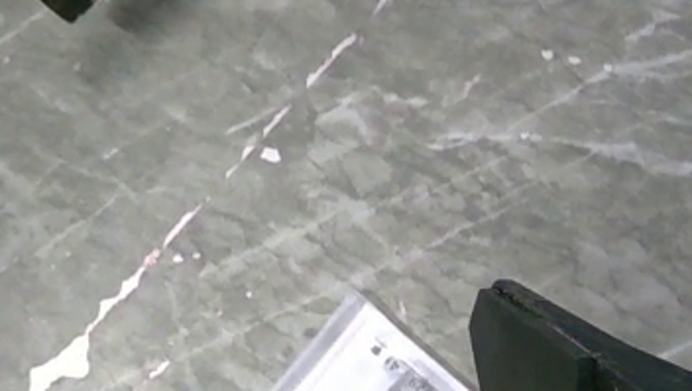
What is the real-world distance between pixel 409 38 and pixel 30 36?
0.182 meters

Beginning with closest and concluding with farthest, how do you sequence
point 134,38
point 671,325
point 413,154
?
point 671,325, point 413,154, point 134,38

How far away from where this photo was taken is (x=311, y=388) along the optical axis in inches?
13.58

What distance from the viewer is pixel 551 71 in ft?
1.174

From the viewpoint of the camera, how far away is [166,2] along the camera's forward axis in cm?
39.1

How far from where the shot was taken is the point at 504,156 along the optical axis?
35.4 centimetres

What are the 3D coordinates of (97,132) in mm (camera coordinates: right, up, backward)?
(-115, 29, -383)

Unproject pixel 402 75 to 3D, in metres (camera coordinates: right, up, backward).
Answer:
(0.023, 0.051, -0.367)

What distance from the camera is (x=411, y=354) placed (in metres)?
0.338

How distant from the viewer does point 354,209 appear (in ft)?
1.176

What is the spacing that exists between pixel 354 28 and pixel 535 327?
0.271 meters

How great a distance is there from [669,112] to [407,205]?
0.354 feet

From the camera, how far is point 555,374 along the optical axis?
0.363 ft

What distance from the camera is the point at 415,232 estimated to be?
35.3cm

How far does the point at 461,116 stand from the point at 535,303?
0.237 metres

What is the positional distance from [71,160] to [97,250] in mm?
45

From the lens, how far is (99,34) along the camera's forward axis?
0.393 m

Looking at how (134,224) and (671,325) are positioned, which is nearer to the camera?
(671,325)

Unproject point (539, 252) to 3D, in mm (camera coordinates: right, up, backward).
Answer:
(75, -22, -344)

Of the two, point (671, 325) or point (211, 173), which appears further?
point (211, 173)

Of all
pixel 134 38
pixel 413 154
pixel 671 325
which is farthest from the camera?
pixel 134 38

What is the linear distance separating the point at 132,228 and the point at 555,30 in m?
0.199
